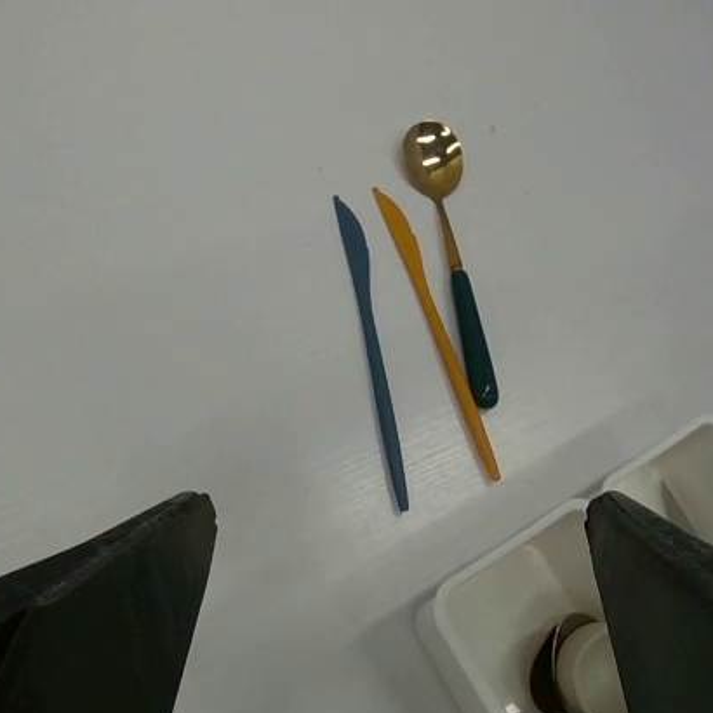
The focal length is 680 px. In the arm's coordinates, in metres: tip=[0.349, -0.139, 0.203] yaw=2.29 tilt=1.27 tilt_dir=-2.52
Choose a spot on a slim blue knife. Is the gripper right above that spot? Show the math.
Slim blue knife: pixel (373, 348)
Spot straight below the gripper: (294, 602)
Error right in the image ~ 0.034 m
Error up in the image ~ 0.135 m
Image right, in the arm's axes = (cos(yaw), sin(yaw)) = (cos(2.29), sin(2.29)) = (-0.659, 0.752)
Image up, in the arm's axes = (-sin(yaw), cos(yaw)) = (-0.752, -0.659)
Move = error right * image right + error up * image up = 0.034 * (-0.659, 0.752) + 0.135 * (-0.752, -0.659) = (-0.124, -0.063) m
Target = tip + move = (0.349, -0.139) + (-0.124, -0.063) = (0.225, -0.202) m
Length of the move = sqrt((-0.124)**2 + (-0.063)**2) = 0.139 m
Lined up (within 0.02 m)? 0.139 >= 0.02, so no
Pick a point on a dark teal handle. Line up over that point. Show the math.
Dark teal handle: pixel (473, 343)
Spot straight below the gripper: (294, 602)
Error right in the image ~ 0.090 m
Error up in the image ~ 0.144 m
Image right, in the arm's axes = (cos(yaw), sin(yaw)) = (cos(2.29), sin(2.29)) = (-0.659, 0.752)
Image up, in the arm's axes = (-sin(yaw), cos(yaw)) = (-0.752, -0.659)
Move = error right * image right + error up * image up = 0.090 * (-0.659, 0.752) + 0.144 * (-0.752, -0.659) = (-0.168, -0.027) m
Target = tip + move = (0.349, -0.139) + (-0.168, -0.027) = (0.181, -0.166) m
Length of the move = sqrt((-0.168)**2 + (-0.027)**2) = 0.170 m
Lined up already (within 0.02 m)? 0.170 >= 0.02, so no
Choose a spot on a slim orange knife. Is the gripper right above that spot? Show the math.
Slim orange knife: pixel (435, 331)
Spot straight below the gripper: (294, 602)
Error right in the image ~ 0.069 m
Error up in the image ~ 0.152 m
Image right, in the arm's axes = (cos(yaw), sin(yaw)) = (cos(2.29), sin(2.29)) = (-0.659, 0.752)
Image up, in the arm's axes = (-sin(yaw), cos(yaw)) = (-0.752, -0.659)
Move = error right * image right + error up * image up = 0.069 * (-0.659, 0.752) + 0.152 * (-0.752, -0.659) = (-0.160, -0.048) m
Target = tip + move = (0.349, -0.139) + (-0.160, -0.048) = (0.189, -0.187) m
Length of the move = sqrt((-0.160)**2 + (-0.048)**2) = 0.167 m
Lined up (within 0.02 m)? 0.167 >= 0.02, so no
